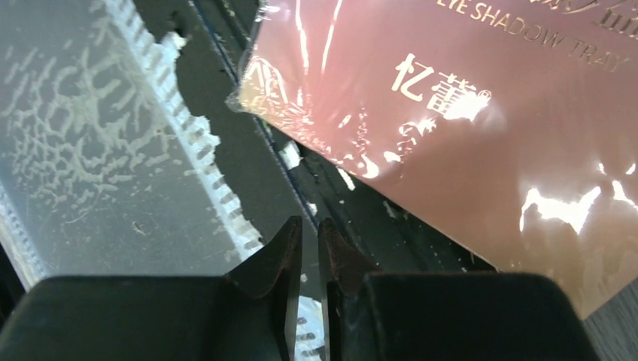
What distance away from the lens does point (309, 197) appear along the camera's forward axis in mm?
174

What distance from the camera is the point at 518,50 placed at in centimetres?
10.4

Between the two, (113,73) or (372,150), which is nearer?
(372,150)

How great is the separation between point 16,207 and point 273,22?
1.405 ft

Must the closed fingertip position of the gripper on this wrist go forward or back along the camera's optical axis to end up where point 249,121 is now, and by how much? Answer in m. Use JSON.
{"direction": "forward", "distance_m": 0.031}

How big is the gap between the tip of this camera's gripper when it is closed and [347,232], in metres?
0.028

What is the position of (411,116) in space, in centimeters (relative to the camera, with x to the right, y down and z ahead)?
(3.7, -2.6, 12.5)

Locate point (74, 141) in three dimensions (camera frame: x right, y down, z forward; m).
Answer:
(-0.211, -0.038, 0.281)

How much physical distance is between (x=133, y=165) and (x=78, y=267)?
177mm

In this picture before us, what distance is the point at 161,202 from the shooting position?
239mm

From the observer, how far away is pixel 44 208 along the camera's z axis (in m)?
0.347

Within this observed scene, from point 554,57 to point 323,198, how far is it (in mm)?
110

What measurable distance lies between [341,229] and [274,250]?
7.5 centimetres

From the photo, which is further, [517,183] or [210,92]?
[210,92]

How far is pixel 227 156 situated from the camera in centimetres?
19.5

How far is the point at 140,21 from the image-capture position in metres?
0.202

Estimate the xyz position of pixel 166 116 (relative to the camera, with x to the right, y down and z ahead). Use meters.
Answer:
(-0.097, -0.045, 0.213)

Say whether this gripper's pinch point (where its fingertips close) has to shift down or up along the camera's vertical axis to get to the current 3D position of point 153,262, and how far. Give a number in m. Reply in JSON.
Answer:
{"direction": "down", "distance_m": 0.045}

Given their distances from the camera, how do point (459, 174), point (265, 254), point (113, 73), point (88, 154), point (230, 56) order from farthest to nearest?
point (88, 154) → point (113, 73) → point (230, 56) → point (459, 174) → point (265, 254)

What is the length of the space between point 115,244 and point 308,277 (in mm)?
203

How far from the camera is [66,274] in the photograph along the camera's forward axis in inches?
14.08

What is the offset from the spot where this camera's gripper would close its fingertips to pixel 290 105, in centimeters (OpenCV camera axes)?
(-0.8, -5.4, 0.1)

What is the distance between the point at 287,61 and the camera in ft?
0.478

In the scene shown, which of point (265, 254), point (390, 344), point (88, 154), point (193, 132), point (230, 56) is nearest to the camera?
point (390, 344)

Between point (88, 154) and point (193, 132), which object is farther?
point (88, 154)

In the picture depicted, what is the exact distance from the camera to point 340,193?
0.165m

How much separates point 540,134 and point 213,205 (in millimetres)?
178
